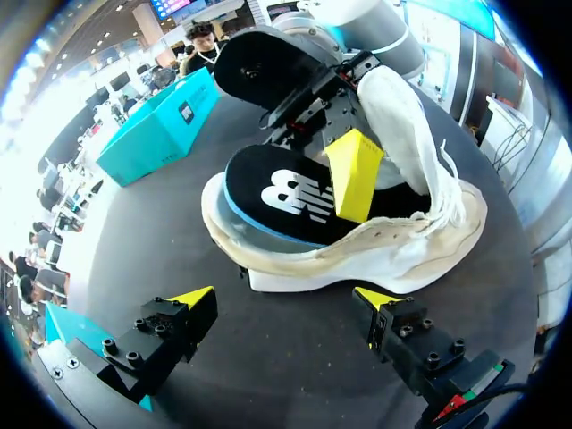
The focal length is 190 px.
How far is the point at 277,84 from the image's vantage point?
0.392 feet

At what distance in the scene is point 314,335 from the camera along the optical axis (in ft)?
0.52

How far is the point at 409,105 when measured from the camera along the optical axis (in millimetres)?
81

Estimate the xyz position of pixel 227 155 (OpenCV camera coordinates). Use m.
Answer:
(-0.108, -0.121, 0.333)

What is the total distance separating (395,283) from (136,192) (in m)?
0.55

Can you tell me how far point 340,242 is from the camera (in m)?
0.11

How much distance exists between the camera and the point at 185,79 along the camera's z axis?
467mm

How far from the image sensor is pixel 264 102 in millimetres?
136

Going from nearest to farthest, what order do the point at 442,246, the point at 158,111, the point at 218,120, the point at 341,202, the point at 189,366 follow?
the point at 341,202 → the point at 442,246 → the point at 189,366 → the point at 158,111 → the point at 218,120

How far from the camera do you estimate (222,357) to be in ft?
0.53

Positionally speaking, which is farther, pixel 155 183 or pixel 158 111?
pixel 155 183

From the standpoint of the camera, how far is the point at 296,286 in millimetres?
172

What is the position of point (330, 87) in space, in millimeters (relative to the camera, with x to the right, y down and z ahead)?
(29, -84, 97)

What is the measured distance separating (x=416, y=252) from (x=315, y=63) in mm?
159

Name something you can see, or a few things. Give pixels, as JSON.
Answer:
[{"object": "insole", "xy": [286, 191]}]

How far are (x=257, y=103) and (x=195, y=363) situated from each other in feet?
0.94

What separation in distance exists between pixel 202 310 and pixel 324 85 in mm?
150

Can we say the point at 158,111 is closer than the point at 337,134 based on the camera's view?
No
